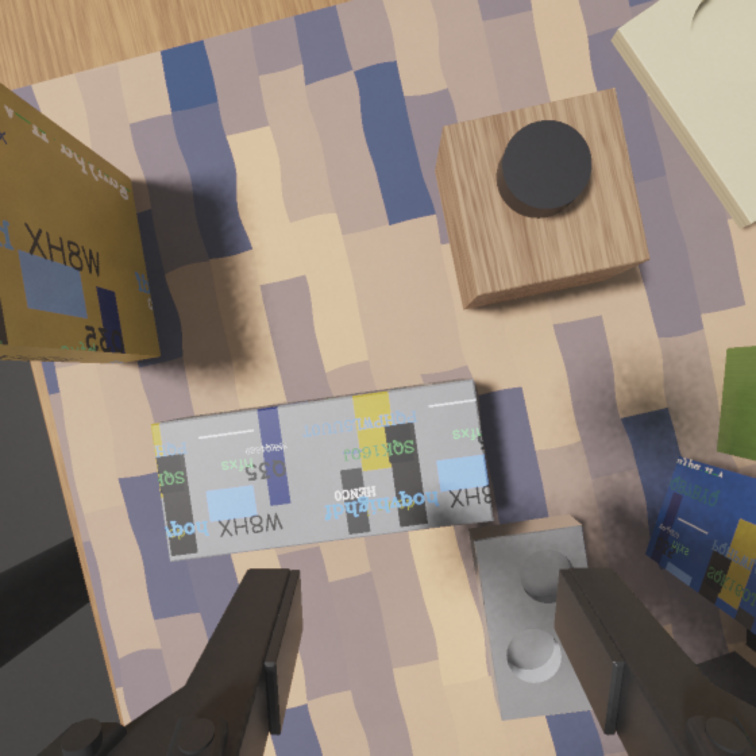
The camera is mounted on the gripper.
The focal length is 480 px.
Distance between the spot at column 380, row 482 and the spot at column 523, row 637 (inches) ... 4.2 inches
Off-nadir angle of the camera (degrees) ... 2°
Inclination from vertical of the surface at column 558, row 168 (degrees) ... 90°
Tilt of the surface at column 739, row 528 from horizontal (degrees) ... 90°
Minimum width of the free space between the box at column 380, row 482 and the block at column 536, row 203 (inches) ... 1.3 inches
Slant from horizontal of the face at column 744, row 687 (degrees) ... 90°
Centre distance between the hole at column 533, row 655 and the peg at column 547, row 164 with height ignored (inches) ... 8.0 inches
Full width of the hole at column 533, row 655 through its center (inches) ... 1.0 inches
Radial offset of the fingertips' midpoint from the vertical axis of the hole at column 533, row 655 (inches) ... 3.7 inches
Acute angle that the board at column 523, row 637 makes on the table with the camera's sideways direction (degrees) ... 81°
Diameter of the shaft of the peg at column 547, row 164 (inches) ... 1.3 inches
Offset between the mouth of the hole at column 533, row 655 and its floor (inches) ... 0.4 inches
